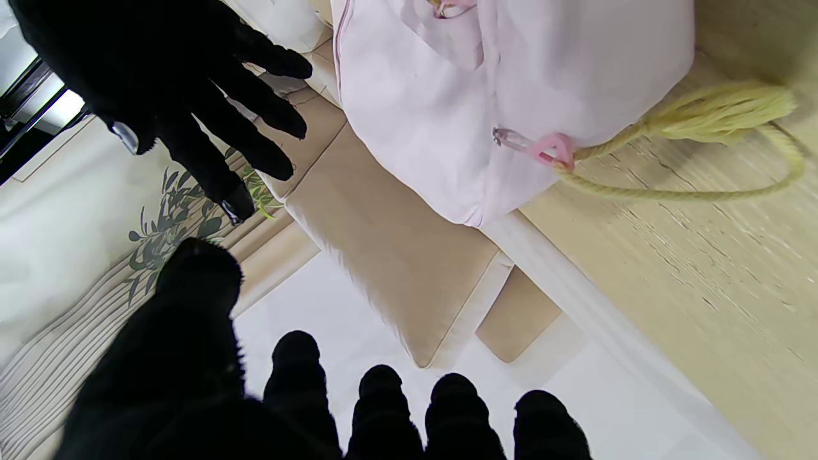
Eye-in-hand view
Q1. longest dimension the fabric at column 524, row 312
Tell me briefly.
A1. close to 113 millimeters

Q2. From this vantage point, how far off is the fabric at column 524, row 312? Tell me briefly.
A2. 505 millimeters from the camera.

